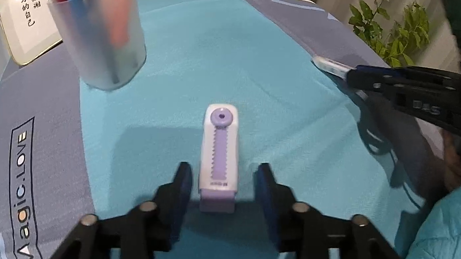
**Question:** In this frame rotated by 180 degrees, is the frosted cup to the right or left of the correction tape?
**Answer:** right

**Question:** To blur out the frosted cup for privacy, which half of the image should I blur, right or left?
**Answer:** left

